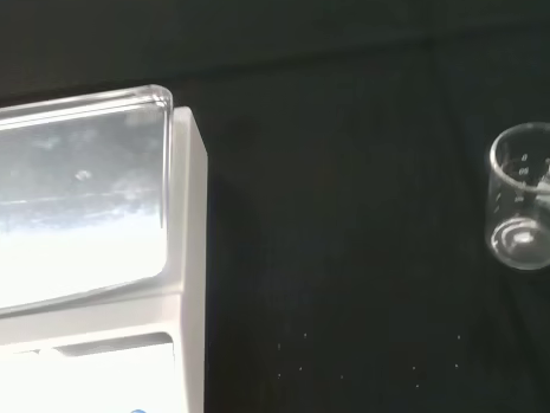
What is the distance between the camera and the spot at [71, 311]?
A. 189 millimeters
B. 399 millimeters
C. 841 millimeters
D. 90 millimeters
B.

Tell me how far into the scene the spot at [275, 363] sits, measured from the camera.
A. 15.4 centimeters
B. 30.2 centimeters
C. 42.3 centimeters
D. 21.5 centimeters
C.

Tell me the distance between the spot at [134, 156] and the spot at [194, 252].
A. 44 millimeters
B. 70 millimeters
B.

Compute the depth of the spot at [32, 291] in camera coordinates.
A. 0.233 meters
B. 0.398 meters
B.

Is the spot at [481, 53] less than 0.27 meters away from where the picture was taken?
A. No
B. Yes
A.

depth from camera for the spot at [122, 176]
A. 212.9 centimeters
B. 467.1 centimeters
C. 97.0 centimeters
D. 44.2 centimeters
D.

